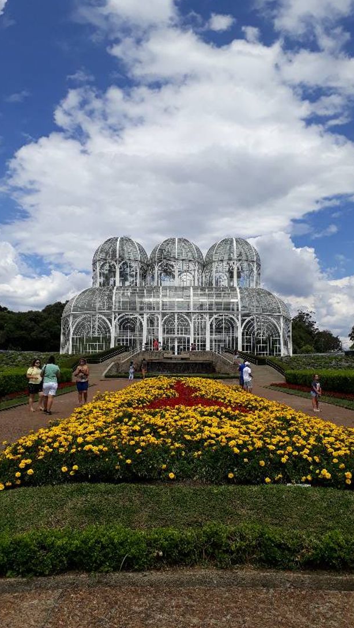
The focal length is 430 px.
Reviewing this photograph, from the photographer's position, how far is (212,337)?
43776mm

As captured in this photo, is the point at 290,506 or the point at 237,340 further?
the point at 237,340

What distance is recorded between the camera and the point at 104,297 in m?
44.6

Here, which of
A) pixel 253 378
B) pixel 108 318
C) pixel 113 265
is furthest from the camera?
pixel 113 265

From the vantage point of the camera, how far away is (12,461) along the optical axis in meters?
6.40

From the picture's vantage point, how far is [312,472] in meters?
6.20

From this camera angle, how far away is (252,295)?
44.6m

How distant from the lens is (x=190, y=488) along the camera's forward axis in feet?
19.0

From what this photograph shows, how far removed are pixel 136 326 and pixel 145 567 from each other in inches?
1617

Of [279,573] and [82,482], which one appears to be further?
[82,482]

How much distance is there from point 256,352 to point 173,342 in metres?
8.56

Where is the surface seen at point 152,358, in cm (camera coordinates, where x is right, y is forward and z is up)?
(-204, 3558, -369)

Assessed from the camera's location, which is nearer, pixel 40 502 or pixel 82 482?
pixel 40 502

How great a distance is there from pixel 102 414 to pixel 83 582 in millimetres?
5699

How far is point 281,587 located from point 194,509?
1.53m

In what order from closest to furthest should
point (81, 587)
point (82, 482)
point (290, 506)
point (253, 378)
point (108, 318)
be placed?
point (81, 587) → point (290, 506) → point (82, 482) → point (253, 378) → point (108, 318)

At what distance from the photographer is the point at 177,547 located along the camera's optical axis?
13.3 ft

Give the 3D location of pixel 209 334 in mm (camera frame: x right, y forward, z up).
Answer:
(3338, 43776, -2069)

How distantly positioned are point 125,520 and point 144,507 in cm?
42

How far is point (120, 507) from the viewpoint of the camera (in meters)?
5.11

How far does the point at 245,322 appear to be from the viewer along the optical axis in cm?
4305

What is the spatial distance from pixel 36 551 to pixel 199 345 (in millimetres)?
40300

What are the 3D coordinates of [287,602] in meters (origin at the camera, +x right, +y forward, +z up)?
(0.88, 3.43, -2.32)
